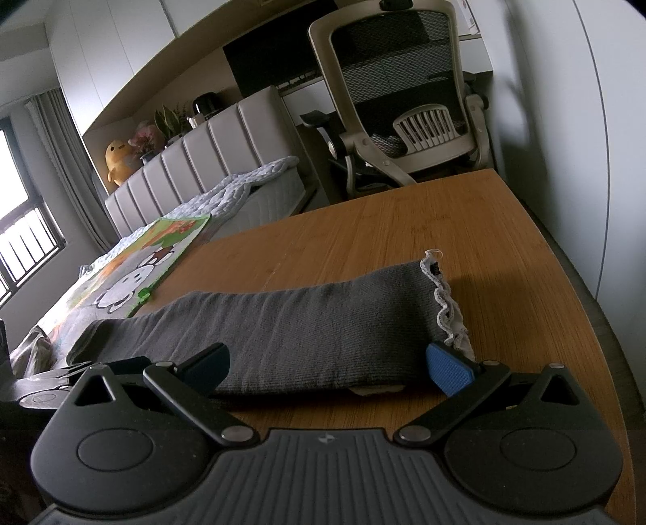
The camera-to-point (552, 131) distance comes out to sixty-three centimetres.
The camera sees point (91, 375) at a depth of seven centimetres.
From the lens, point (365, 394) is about sixteen centimetres away.
